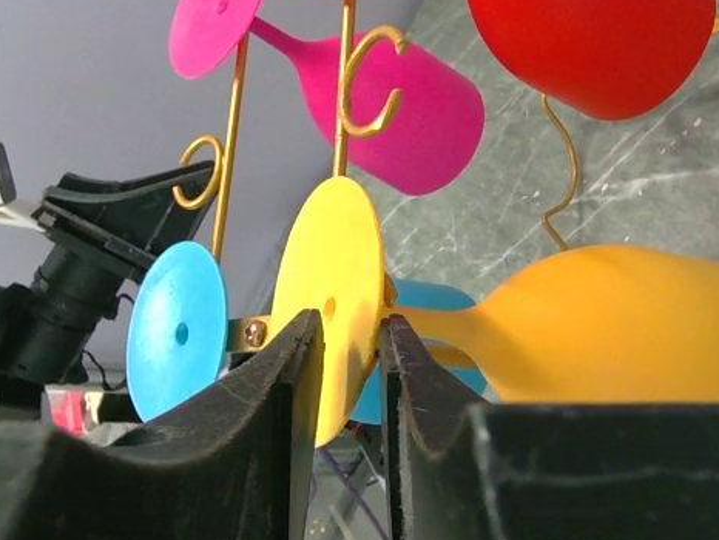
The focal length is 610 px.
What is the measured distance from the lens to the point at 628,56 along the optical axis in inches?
9.84

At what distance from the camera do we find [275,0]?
2.257 feet

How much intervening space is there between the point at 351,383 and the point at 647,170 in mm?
393

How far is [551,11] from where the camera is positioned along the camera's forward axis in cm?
23.7

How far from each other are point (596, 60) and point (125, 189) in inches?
13.31

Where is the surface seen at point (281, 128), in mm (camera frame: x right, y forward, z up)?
(-101, 789, 185)

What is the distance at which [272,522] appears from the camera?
0.089 m

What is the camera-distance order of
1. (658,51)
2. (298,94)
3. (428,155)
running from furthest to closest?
(298,94)
(428,155)
(658,51)

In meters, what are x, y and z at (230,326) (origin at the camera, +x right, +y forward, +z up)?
(-0.046, 0.218, -0.020)

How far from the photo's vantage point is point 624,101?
27.0 cm

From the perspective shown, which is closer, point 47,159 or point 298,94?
point 47,159

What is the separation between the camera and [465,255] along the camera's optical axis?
0.596m

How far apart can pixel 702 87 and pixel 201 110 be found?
1.762ft

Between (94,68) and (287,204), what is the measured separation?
0.306 metres

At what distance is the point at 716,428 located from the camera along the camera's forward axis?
3.2cm

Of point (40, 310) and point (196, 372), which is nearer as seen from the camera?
point (196, 372)

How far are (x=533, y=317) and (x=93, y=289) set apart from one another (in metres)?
0.356

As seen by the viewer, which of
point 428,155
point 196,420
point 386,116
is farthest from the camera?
point 428,155

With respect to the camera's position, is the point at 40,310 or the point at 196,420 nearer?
the point at 196,420

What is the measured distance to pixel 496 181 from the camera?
578mm

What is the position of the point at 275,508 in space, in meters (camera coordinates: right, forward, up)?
(-0.012, 0.091, -0.035)

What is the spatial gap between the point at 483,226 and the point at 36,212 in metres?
0.380

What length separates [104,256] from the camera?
433mm
